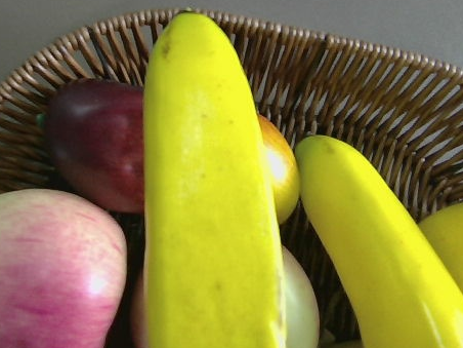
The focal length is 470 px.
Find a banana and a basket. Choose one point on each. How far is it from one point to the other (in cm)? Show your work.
Banana: at (213, 263), depth: about 11.1 cm
Basket: at (416, 114), depth: about 23.6 cm
Offset in the image plane: about 11.9 cm
Depth offset = 23.6 - 11.1 = 12.5 cm
Straight-line distance = sqrt(offset in the image plane^2 + depth offset^2) = sqrt(11.9^2 + 12.5^2) = 17.3 cm
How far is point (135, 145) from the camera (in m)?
0.200
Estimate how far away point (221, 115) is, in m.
0.124
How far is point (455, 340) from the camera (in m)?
0.160
